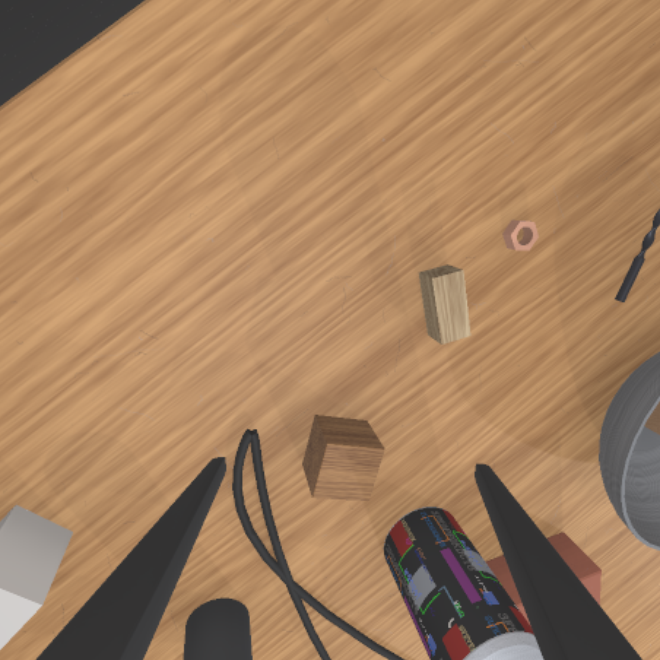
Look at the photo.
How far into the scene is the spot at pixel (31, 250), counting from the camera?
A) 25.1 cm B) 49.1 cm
A
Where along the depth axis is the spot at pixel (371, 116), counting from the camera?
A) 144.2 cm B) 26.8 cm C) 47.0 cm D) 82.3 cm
B
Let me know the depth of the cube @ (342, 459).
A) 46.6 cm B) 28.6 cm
B
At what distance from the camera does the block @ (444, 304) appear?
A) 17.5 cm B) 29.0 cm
B
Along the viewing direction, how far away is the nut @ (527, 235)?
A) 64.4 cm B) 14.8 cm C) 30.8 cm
C
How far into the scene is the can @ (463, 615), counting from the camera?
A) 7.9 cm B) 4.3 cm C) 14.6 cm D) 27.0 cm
D
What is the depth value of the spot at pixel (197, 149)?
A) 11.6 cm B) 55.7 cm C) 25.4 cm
C
